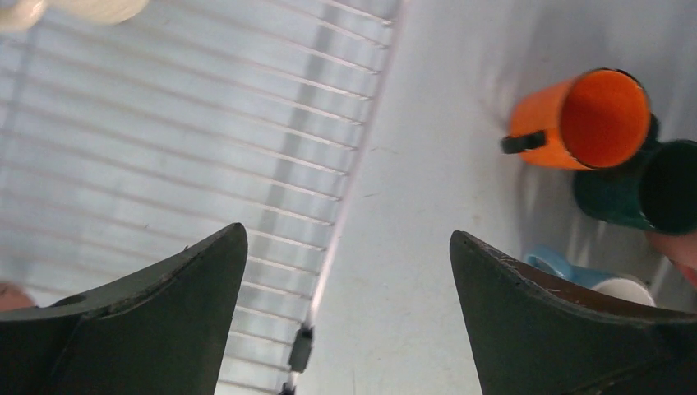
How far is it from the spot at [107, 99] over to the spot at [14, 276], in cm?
I'd say 19 cm.
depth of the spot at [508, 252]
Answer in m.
Estimated at 0.40 m.
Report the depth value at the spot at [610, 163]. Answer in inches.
Close to 13 in.
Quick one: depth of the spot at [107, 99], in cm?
Looks like 33 cm.
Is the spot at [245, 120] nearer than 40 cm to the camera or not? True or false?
true
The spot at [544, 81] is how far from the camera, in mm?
Around 385 mm.
